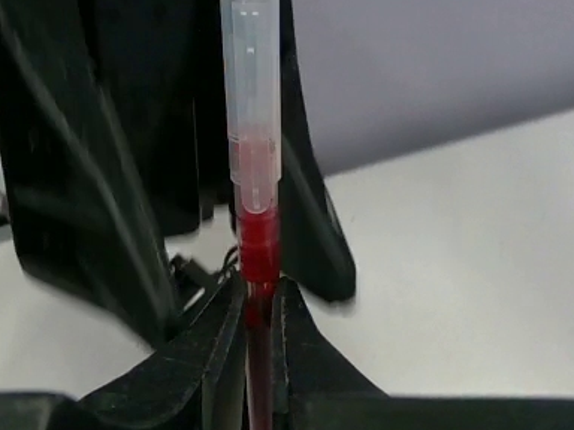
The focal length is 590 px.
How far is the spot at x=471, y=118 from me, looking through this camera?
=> 77.6 cm
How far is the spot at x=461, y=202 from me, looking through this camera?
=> 66.7 cm
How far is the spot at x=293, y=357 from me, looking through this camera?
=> 9.2 cm
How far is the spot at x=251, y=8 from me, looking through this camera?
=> 11.5 cm
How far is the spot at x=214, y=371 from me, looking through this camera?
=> 8.7 cm
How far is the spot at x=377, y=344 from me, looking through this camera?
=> 57.3 cm
